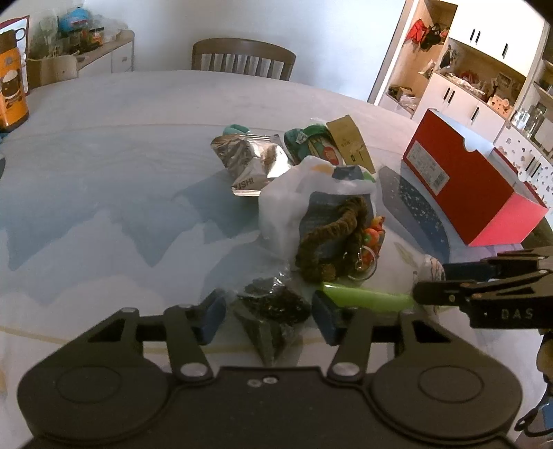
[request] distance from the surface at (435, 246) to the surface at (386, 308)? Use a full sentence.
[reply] distance from the surface at (435, 246) to the surface at (386, 308) is roughly 0.144 m
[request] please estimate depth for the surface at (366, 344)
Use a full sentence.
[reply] The estimated depth of the surface at (366, 344) from the camera is 0.072 m.
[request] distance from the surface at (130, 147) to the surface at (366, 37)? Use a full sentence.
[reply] The distance from the surface at (130, 147) to the surface at (366, 37) is 1.356 m.
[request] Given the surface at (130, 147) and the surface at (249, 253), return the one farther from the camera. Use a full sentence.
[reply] Of the two, the surface at (130, 147) and the surface at (249, 253), the farther is the surface at (130, 147).
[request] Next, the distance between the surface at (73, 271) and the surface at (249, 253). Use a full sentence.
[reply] A straight line from the surface at (73, 271) to the surface at (249, 253) would be 0.142 m long.
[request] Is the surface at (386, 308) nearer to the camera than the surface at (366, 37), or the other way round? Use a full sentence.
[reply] Of the surface at (366, 37) and the surface at (386, 308), nearest the camera position is the surface at (386, 308).
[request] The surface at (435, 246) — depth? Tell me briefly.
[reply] The depth at the surface at (435, 246) is 0.263 m.
